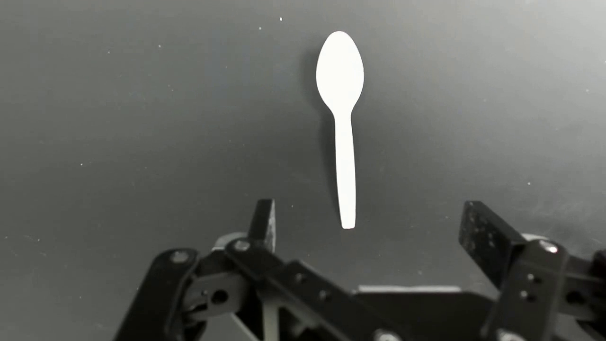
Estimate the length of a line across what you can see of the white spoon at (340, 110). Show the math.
Real size: about 13.5 cm
Endpoints: (340, 31), (340, 213)
Apparent size = 213 - 31 = 182 px
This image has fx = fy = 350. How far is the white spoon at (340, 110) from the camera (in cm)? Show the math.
Distance = focal length * real size / apparent size = 350 * 13.5 / 182 = 26.0 cm
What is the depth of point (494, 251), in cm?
13.4
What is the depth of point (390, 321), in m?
0.075
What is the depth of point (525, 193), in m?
0.271
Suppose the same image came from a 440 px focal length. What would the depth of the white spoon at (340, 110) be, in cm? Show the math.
Distance = focal length * real size / apparent size = 440 * 13.5 / 182 = 32.6 cm
